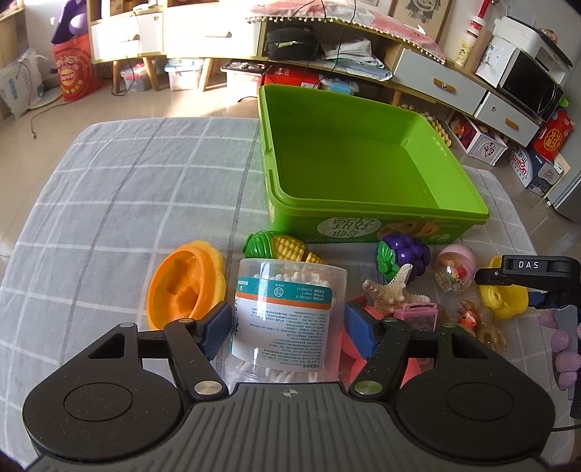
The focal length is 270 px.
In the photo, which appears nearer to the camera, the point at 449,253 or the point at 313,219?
the point at 313,219

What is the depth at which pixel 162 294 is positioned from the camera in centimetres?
20.1

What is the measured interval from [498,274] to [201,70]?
123.5cm

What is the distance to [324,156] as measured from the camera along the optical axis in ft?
1.122

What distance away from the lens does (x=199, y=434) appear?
0.141 feet

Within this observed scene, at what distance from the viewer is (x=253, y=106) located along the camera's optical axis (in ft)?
3.316

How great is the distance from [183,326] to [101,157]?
32.0 cm

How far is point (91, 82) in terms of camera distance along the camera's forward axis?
92.2 centimetres

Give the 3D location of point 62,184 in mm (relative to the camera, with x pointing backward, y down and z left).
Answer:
(-252, -79, 293)

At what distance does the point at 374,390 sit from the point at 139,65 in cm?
137.0

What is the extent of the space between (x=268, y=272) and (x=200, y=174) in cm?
20.4

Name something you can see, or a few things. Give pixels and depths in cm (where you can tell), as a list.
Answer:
- grey checked worktop [120,203]: 25.1 cm
- small pink box [418,314]: 19.9 cm
- green bin [367,222]: 23.5 cm
- orange toy bowl [183,287]: 20.7 cm
- starfish [394,291]: 21.9 cm
- clear cotton swab jar [285,320]

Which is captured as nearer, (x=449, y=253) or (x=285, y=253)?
(x=285, y=253)

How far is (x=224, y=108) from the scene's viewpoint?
98.2 cm

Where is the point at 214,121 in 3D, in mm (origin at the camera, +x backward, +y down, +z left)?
(-354, -180, 109)

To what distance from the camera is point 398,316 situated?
200 millimetres

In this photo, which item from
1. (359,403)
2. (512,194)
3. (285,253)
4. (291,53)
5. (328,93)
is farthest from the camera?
(512,194)

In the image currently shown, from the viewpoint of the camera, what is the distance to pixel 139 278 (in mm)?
213
